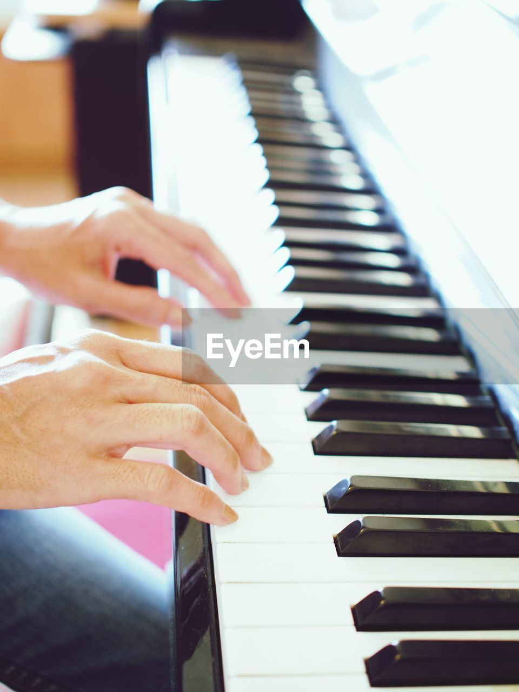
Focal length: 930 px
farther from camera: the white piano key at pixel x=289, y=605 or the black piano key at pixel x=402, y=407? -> the black piano key
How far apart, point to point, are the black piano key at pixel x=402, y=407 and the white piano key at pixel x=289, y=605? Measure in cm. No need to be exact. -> 12cm
